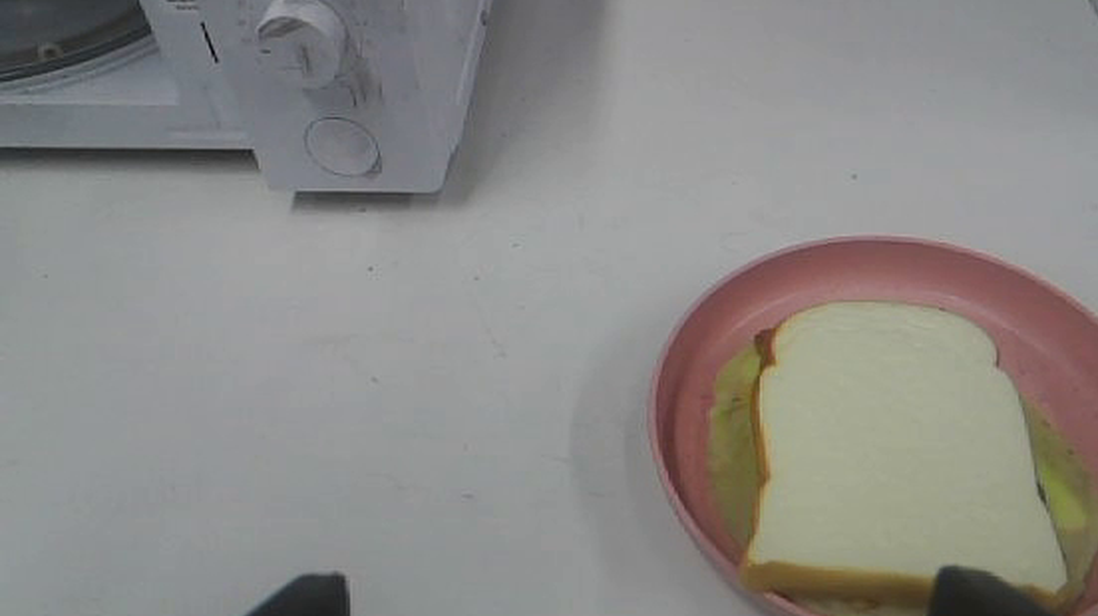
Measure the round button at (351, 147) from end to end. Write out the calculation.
True span ≈ 3.5 cm
Edges: (307, 147), (376, 147)
Apparent span = 376 - 307 = 69 px
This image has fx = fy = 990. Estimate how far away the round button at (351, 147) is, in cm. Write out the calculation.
Distance = focal length × true span / apparent span = 990 × 3.5 / 69 = 50.2 cm
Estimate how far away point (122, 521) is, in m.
0.411
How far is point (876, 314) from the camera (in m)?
0.411
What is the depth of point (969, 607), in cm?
10.7
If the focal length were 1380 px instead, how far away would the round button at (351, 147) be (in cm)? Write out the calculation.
Distance = focal length × true span / apparent span = 1380 × 3.5 / 69 = 70.0 cm
